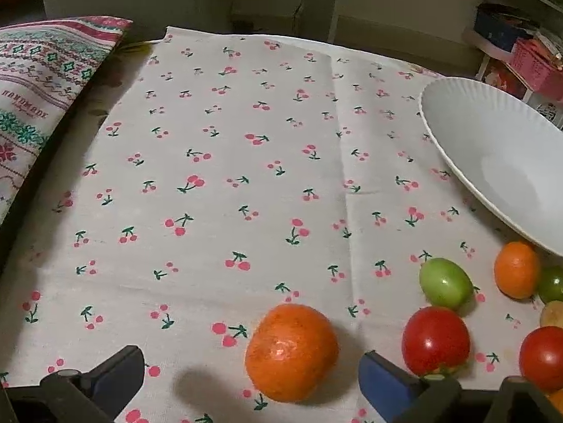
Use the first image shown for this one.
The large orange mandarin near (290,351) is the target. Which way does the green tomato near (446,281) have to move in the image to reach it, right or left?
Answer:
left
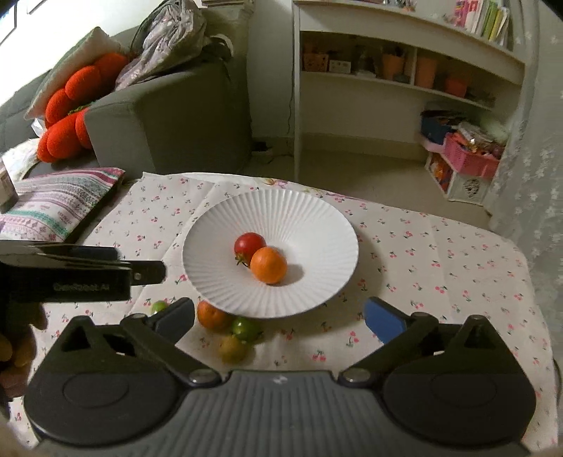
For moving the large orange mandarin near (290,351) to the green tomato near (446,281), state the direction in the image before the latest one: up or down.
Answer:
up
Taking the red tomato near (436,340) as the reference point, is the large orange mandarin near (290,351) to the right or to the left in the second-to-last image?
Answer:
left
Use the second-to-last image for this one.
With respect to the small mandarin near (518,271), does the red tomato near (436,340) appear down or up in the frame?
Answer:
down
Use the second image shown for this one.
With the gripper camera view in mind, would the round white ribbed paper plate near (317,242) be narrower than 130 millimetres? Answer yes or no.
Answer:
no
